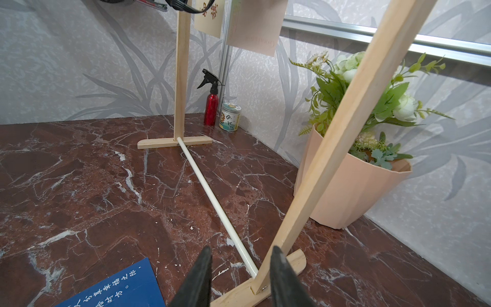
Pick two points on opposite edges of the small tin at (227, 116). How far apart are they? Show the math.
Physical size ≈ 7.7 cm
Edge pixels: (220, 115), (239, 119)
Apparent size = √((239 − 220)² + (119 − 115)²) = 19 px
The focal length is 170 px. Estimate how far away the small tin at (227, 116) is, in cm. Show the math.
Distance from the camera = focal length × physical size ÷ apparent size = 170 × 7.7 ÷ 19 = 68.9 cm
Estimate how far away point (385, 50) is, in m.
0.101
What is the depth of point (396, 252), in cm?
40.1
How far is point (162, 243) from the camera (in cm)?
29.2
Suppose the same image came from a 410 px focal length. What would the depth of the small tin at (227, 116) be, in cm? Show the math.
Distance from the camera = focal length × physical size ÷ apparent size = 410 × 7.7 ÷ 19 = 166.2 cm
